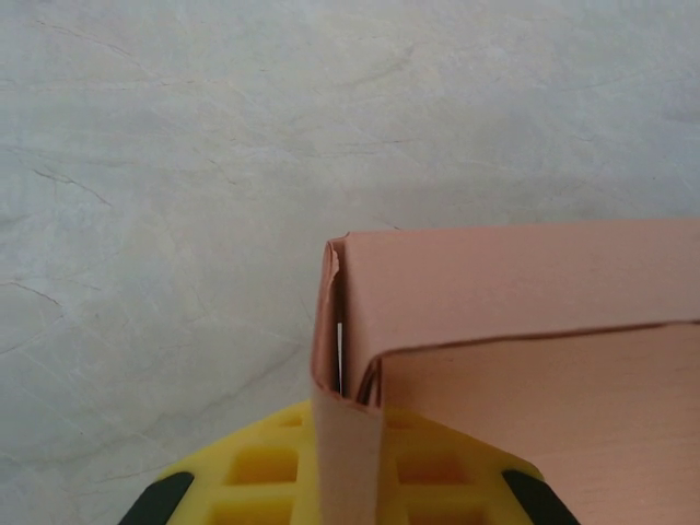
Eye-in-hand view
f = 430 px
Seen from the camera, the spot at pixel (551,80) lies at a depth of 26.2 centimeters.
The spot at pixel (521,465) appears at a camera distance of 6.3 centimeters.
Comparing the spot at pixel (421,113) and the spot at pixel (173,468), the more distant object is the spot at pixel (421,113).
Checking the spot at pixel (66,69) against the spot at pixel (78,377), the one with less depth is the spot at pixel (78,377).
